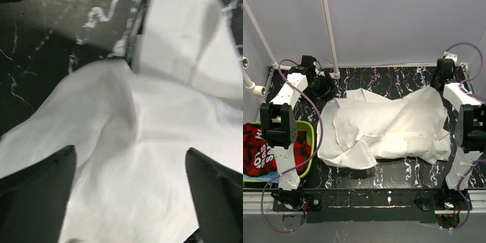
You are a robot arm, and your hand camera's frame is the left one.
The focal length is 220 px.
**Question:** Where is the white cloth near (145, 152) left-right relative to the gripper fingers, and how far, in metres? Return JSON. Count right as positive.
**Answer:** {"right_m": 0.019}

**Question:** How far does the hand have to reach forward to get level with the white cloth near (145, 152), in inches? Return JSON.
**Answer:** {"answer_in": 3.0}

